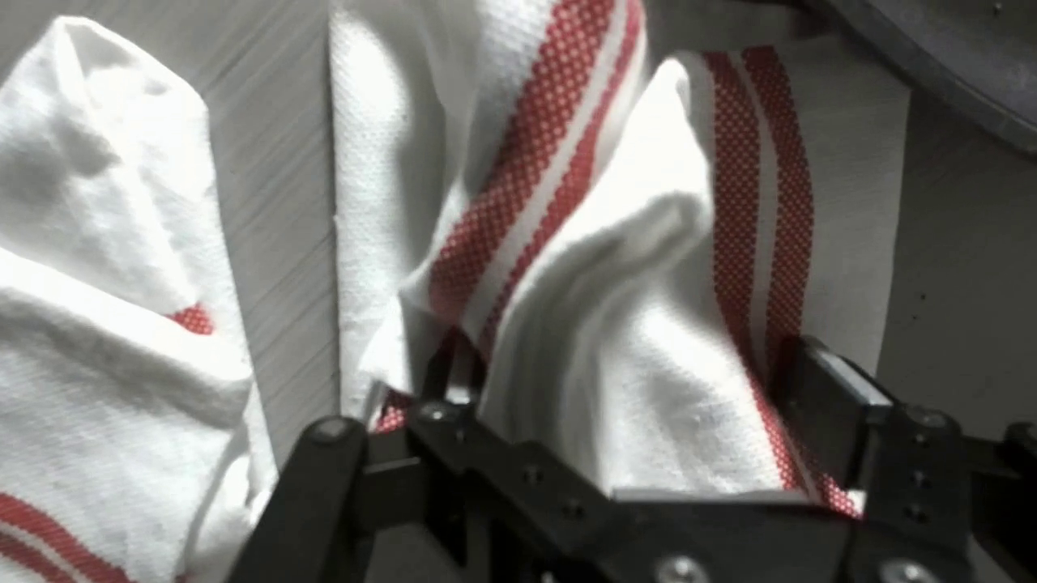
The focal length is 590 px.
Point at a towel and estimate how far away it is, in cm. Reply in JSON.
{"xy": [620, 159], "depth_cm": 12.9}
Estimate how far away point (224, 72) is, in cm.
16.8
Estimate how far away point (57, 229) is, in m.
0.163
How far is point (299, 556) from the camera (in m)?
0.080
